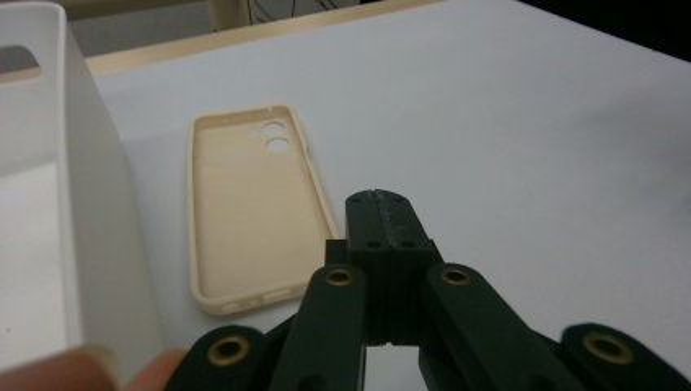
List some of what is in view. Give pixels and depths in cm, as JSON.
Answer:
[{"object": "case", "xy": [245, 212], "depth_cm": 24.7}]

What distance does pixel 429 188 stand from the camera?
0.884 ft

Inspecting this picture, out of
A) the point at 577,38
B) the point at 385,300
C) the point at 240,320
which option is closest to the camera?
the point at 385,300

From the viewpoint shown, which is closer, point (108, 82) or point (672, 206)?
point (672, 206)

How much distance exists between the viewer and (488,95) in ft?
1.245

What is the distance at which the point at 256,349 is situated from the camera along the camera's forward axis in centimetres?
5.6

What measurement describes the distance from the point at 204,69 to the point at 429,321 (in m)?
0.429

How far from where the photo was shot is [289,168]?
284mm

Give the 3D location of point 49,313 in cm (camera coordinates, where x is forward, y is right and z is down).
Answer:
(18.7, -15.8, 6.3)

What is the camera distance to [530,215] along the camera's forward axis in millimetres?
250

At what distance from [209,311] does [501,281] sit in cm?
16.8

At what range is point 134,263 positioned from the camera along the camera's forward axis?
0.176 m

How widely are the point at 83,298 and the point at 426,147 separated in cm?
27.1

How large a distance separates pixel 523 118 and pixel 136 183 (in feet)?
1.154

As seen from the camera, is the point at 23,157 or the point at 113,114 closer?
the point at 23,157

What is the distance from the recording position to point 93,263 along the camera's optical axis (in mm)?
96

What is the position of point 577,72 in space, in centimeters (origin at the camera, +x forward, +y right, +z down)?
(42.3, 28.1, -14.9)

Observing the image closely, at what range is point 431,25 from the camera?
538 millimetres
